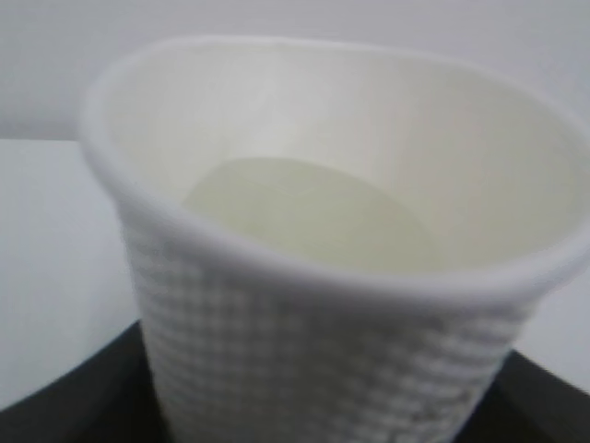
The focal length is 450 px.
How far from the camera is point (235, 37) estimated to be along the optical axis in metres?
0.28

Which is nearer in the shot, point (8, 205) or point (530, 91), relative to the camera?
point (8, 205)

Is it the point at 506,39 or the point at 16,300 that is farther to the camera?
the point at 506,39

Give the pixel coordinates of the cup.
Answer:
[323,259]

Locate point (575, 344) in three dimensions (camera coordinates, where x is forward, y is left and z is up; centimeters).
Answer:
(20.9, -12.8, -6.3)

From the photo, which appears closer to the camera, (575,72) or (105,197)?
(105,197)

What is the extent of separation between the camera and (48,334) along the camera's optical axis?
17.1cm

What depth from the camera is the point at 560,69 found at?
337 mm

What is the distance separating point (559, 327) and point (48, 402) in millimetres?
222

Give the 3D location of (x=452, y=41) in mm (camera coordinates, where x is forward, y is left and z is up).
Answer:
(306, -105, 110)

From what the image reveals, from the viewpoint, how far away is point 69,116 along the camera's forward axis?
0.29 metres

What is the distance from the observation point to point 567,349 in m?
0.21

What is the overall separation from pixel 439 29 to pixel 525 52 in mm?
71

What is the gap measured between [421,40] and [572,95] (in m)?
0.14

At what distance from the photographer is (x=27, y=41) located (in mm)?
253

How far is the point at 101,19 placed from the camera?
0.833 ft

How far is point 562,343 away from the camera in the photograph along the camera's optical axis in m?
0.21

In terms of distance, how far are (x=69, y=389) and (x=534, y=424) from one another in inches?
2.69
